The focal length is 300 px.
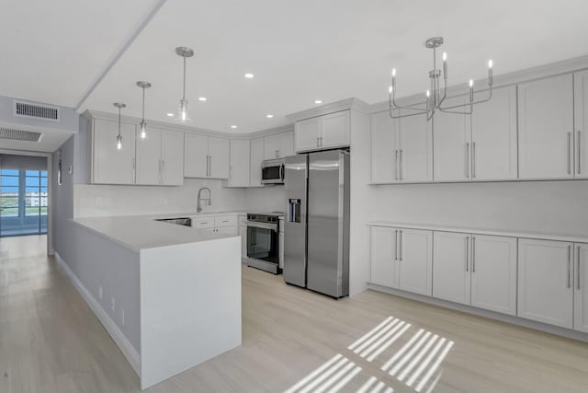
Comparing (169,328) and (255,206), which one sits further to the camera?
(255,206)

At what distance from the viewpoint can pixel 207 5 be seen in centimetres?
179

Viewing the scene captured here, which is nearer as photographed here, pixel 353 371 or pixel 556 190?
pixel 353 371

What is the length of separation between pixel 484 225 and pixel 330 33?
271cm

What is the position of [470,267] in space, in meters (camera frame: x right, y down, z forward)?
(1.87, 0.75, 3.15)

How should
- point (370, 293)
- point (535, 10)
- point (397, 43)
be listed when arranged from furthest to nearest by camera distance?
point (370, 293), point (397, 43), point (535, 10)

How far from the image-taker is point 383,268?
3846mm

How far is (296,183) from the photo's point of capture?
13.4 ft

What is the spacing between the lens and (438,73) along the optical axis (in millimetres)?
2078

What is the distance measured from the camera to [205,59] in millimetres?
2492

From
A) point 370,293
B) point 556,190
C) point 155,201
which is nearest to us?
point 556,190

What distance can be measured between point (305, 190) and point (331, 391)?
2431 millimetres

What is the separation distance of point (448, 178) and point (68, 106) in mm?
4980

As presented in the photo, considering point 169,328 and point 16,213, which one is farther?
point 16,213

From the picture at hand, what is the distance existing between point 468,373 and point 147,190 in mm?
4958

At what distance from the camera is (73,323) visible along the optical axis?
2.89 metres

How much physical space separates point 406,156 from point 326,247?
1.51m

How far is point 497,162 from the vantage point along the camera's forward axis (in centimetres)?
306

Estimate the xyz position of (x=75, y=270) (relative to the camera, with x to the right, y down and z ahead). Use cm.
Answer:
(-296, 100, 404)

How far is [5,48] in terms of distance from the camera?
93.8 inches

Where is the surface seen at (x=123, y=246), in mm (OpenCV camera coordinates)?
(-1258, 366, 2195)

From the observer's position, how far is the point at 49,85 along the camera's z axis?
10.6ft

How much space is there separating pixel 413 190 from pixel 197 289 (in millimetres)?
2955
